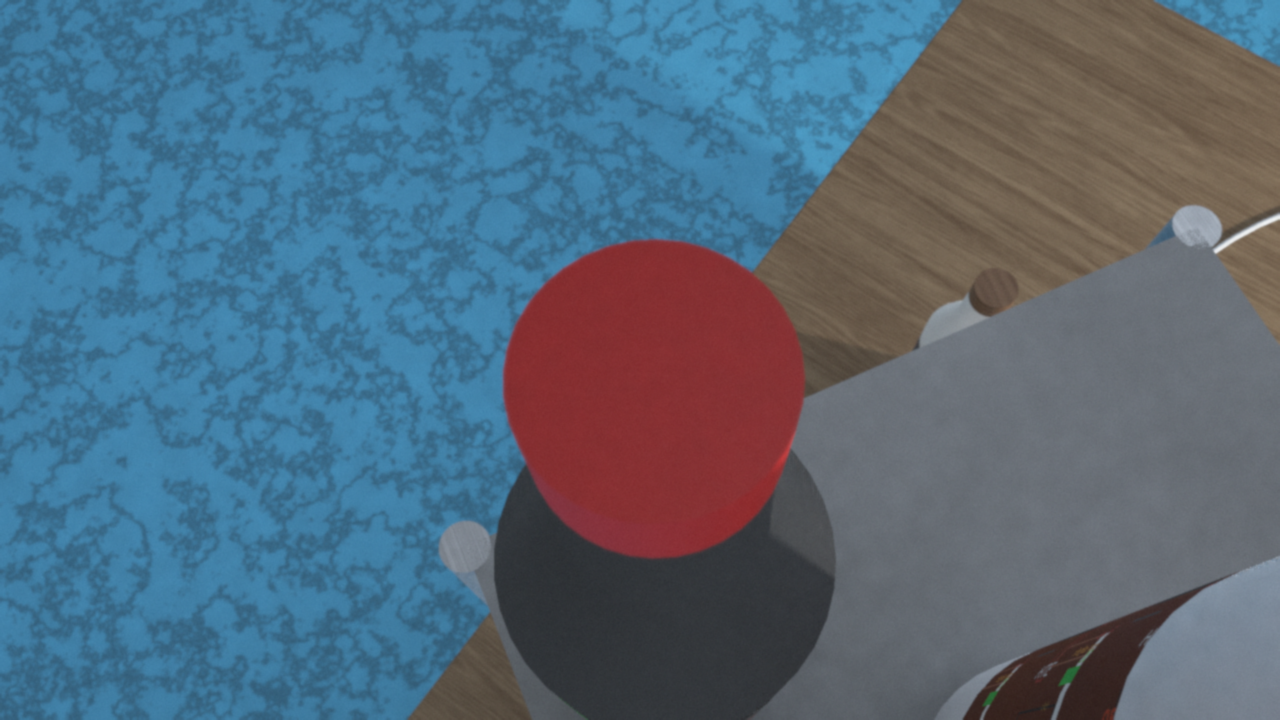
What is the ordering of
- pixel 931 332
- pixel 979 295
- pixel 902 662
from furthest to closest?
pixel 931 332
pixel 979 295
pixel 902 662

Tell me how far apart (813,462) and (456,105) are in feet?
6.362

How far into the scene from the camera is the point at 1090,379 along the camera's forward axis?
0.354 metres

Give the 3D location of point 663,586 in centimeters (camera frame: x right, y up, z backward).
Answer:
(0.3, -2.8, -14.1)

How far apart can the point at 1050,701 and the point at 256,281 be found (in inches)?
78.95

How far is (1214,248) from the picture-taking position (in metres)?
1.038

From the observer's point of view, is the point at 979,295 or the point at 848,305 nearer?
the point at 979,295

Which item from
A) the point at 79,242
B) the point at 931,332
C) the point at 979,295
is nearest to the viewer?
the point at 979,295

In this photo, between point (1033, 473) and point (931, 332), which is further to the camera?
point (931, 332)

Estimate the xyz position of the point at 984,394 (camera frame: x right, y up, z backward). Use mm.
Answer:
(106, -11, -353)

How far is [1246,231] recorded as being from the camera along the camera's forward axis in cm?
104.2

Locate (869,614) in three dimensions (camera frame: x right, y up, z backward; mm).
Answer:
(66, -74, -331)

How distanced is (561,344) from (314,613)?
1.851 metres

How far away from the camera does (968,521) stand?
13.37 inches

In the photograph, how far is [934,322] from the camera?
0.865 meters

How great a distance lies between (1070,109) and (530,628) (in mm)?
1049

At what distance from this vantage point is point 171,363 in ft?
6.578

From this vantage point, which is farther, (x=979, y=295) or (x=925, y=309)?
(x=925, y=309)

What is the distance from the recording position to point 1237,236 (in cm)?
104.1

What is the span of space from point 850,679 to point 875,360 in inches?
28.01

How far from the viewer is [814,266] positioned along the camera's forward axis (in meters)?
1.049

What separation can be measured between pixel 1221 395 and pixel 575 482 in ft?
0.996

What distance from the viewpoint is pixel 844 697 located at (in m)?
0.323
